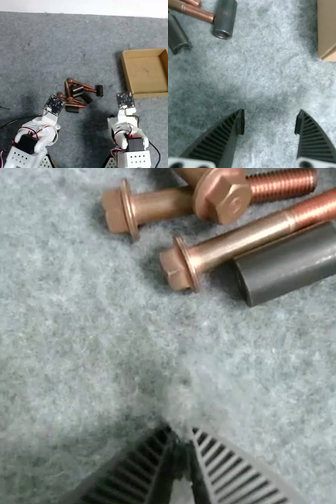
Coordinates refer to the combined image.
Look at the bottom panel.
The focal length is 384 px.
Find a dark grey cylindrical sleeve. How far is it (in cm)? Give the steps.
Location: (291, 263)
Edge pixels: (282, 239), (300, 287)
Apparent size = sqrt((300 - 282)^2 + (287 - 239)^2) = 51 px
True size: about 1.7 cm
Distance = focal length * true size / apparent size = 384 * 1.7 / 51 = 12.8 cm
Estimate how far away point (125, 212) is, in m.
0.13
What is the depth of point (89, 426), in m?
0.13
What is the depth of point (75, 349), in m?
0.13
